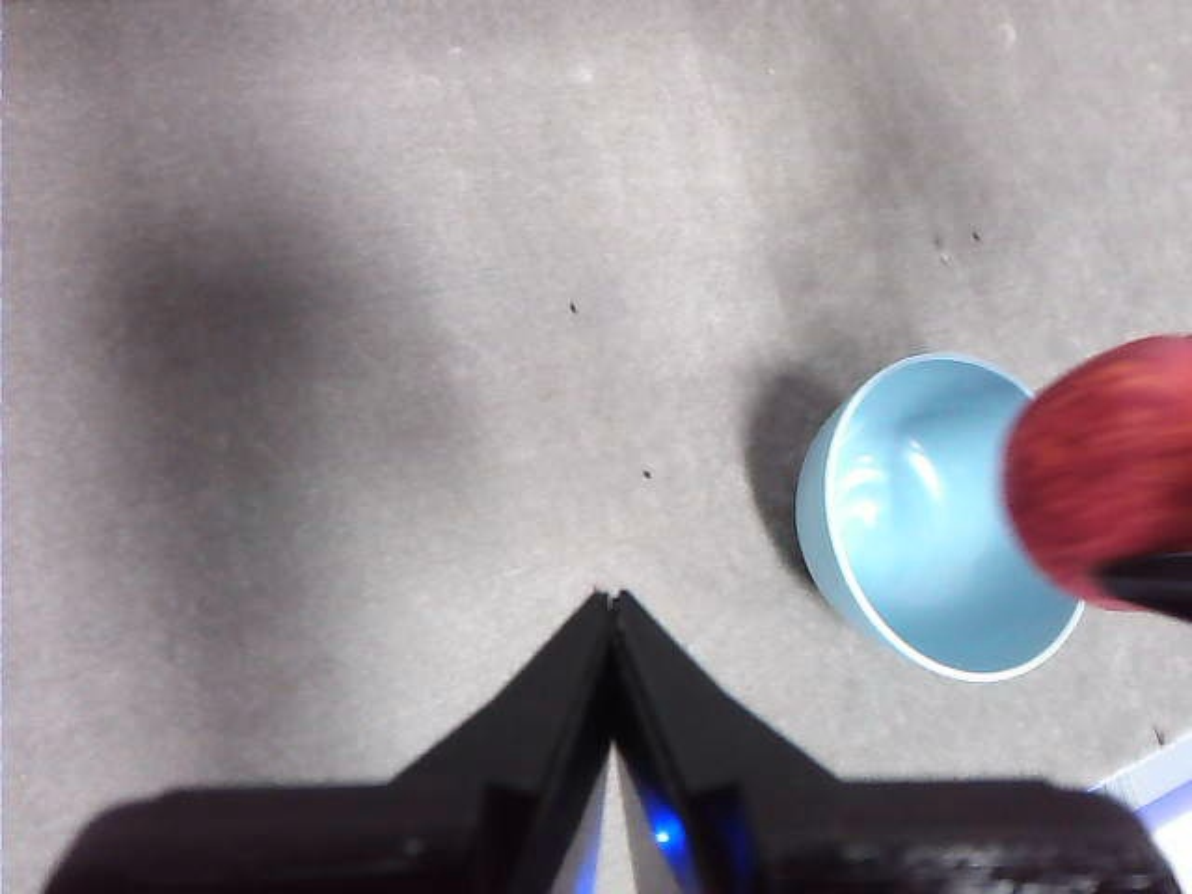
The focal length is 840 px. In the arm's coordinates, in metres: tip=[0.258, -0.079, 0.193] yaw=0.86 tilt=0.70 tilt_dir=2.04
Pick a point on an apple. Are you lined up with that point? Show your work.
Apple: at (1103, 472)
Going straight down, the gripper lands at: (451, 676)
Error right in the picture ~ 0.140 m
Error up in the picture ~ 0.047 m
Picture right, in the arm's axes = (cos(yaw), sin(yaw)) = (cos(0.86), sin(0.86)) = (0.652, 0.758)
Picture up, in the arm's axes = (-sin(yaw), cos(yaw)) = (-0.758, 0.652)
Move = error right * picture right + error up * picture up = 0.140 * (0.652, 0.758) + 0.047 * (-0.758, 0.652) = (0.056, 0.137) m
Target = tip + move = (0.258, -0.079) + (0.056, 0.137) = (0.314, 0.058) m
Length of the move = sqrt(0.056**2 + 0.137**2) = 0.148 m
Lined up (within 0.02 m)? 0.148 >= 0.02, so no
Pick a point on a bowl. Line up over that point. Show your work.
Bowl: at (913, 524)
Going straight down, the gripper lands at: (451, 676)
Error right in the picture ~ 0.197 m
Error up in the picture ~ 0.064 m
Picture right, in the arm's axes = (cos(yaw), sin(yaw)) = (cos(0.86), sin(0.86)) = (0.652, 0.758)
Picture up, in the arm's axes = (-sin(yaw), cos(yaw)) = (-0.758, 0.652)
Move = error right * picture right + error up * picture up = 0.197 * (0.652, 0.758) + 0.064 * (-0.758, 0.652) = (0.080, 0.191) m
Target = tip + move = (0.258, -0.079) + (0.080, 0.191) = (0.338, 0.112) m
Length of the move = sqrt(0.080**2 + 0.191**2) = 0.207 m
Lined up before moving (within 0.02 m)? 0.207 >= 0.02, so no
